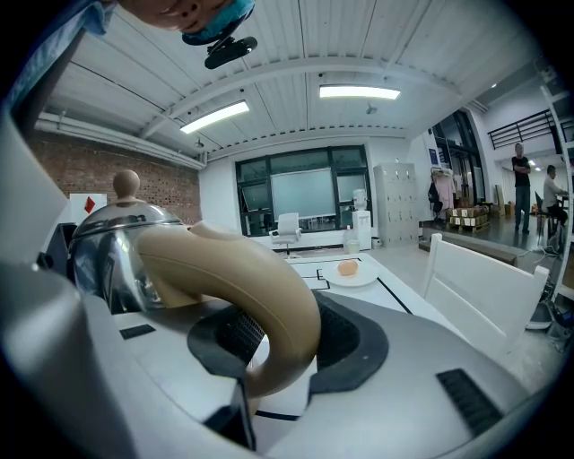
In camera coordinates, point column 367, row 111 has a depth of 5.4 ft.
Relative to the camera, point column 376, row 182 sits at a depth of 8.9 ft.
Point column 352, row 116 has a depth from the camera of 7.6 ft.
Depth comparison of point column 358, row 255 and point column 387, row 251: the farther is point column 387, row 251.
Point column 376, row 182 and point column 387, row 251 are 5.1 ft apart.
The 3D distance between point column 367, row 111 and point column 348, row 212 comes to 7.6 ft.
